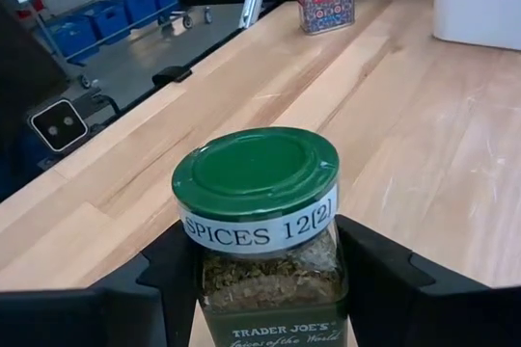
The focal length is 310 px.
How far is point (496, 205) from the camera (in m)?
0.17
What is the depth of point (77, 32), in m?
3.04
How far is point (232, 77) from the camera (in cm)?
37.3
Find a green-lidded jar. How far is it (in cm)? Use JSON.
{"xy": [256, 181], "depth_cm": 7.8}
